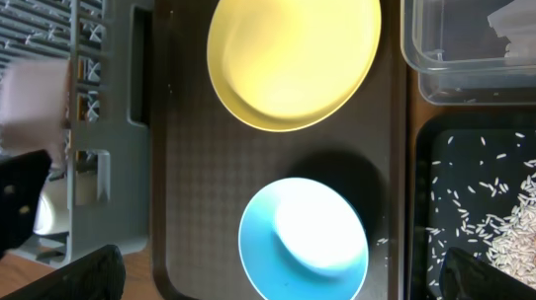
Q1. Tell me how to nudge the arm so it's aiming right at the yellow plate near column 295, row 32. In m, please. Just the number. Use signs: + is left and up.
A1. (-0.016, +0.052)

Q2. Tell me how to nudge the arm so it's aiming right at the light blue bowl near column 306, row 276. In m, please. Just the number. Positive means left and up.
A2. (-0.027, -0.167)

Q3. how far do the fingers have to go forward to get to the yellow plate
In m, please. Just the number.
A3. 0.278

